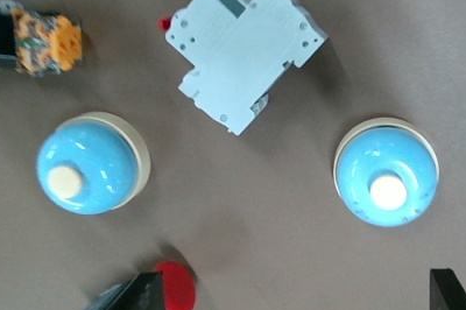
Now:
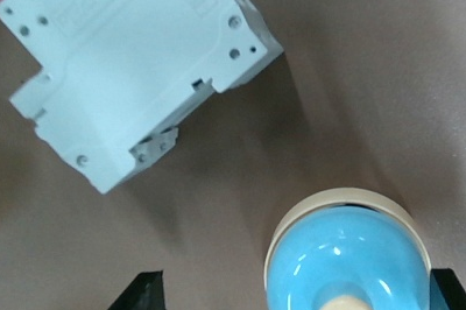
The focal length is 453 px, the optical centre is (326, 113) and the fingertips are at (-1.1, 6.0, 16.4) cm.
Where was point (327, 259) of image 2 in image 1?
[372, 158]
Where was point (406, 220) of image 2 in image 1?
[417, 132]
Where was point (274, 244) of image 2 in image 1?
[338, 156]
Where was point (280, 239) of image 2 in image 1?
[341, 153]
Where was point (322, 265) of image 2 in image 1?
[369, 162]
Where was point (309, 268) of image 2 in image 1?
[362, 165]
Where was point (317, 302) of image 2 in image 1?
[370, 182]
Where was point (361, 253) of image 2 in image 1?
[392, 152]
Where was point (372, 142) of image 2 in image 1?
[391, 86]
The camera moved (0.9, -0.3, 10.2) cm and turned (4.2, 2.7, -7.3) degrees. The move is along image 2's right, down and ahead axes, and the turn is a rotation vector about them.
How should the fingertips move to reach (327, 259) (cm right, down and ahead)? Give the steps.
In image 1: (372, 158)
Lens distortion: small
Without the rotation = (372, 158) rotated by (-4.2, -2.7, 7.3) degrees = (343, 196)
Disparity in y = 196 - 259 = -63 px
Pixels from centre = 196 - 113 = 83 px
Depth = (focal length * move down - pixels from centre * move ahead) / disparity = (453 * (-0.3) - 83 * 10.2) / (-63) = (-135.9 - 846.6) / (-63) = -982.5 / (-63) = 15.6 cm
Right of the camera = (x - centre x) * depth / focal length = (327 - 326) * 15.6 / 453 = 0.0 cm
Down from the camera = (y - centre y) * depth / focal length = (259 - 113) * 15.6 / 453 = 5.0 cm
Offset = (right, down, depth) - fingertips = (0.0, 5.0, 15.6) - (-1.1, 6.0, 16.4) = (1.1, -1.0, -0.8) cm
Would closing now pinch that exact spot? yes
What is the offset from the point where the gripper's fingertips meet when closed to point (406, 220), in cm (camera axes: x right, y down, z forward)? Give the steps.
In image 1: (417, 132)
Lens distortion: small
Without the rotation = (417, 132) rotated by (-4.2, -2.7, 7.3) degrees = (390, 175)
Disparity in y = 175 - 220 = -45 px
Pixels from centre = 175 - 113 = 62 px
Depth = (focal length * move down - pixels from centre * move ahead) / disparity = (453 * (-0.3) - 62 * 10.2) / (-45) = (-135.9 - 632.4) / (-45) = -768.3 / (-45) = 17.1 cm
Right of the camera = (x - centre x) * depth / focal length = (406 - 326) * 17.1 / 453 = 3.0 cm
Down from the camera = (y - centre y) * depth / focal length = (220 - 113) * 17.1 / 453 = 4.0 cm
Offset = (right, down, depth) - fingertips = (3.0, 4.0, 17.1) - (-1.1, 6.0, 16.4) = (4.1, -2.0, 0.7) cm
Would closing now pinch that exact spot? maybe
